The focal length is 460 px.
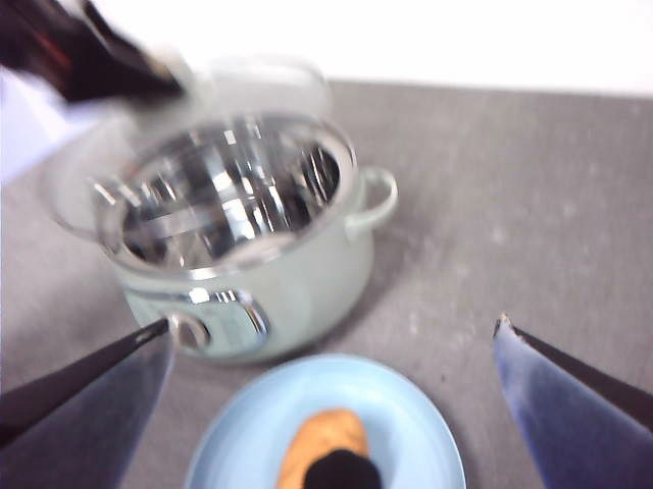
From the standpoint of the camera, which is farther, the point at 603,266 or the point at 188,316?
the point at 603,266

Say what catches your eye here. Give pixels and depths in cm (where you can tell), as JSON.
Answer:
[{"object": "lid", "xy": [266, 92]}, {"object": "potato", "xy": [321, 443], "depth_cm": 31.0}, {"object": "steamer", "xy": [256, 276], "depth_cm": 34.4}, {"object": "plate", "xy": [408, 409], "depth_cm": 36.9}]

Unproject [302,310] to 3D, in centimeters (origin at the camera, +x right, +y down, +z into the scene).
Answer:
(-2.7, 5.6, 38.1)

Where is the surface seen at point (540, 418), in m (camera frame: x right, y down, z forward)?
(0.048, 0.041, 0.109)

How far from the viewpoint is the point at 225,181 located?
50.4 cm

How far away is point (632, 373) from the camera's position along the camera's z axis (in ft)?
1.213

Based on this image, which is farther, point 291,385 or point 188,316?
point 291,385

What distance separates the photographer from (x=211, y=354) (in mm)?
383

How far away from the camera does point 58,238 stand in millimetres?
625

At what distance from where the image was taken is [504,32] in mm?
676

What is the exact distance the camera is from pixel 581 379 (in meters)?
0.096

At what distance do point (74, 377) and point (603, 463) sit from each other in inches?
4.12

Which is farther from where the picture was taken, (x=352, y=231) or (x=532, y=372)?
(x=352, y=231)

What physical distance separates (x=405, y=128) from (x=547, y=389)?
0.621 metres

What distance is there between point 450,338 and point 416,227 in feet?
0.506

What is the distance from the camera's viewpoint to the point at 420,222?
0.539m

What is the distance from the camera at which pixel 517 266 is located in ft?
1.535

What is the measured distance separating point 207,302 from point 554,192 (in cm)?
41.3
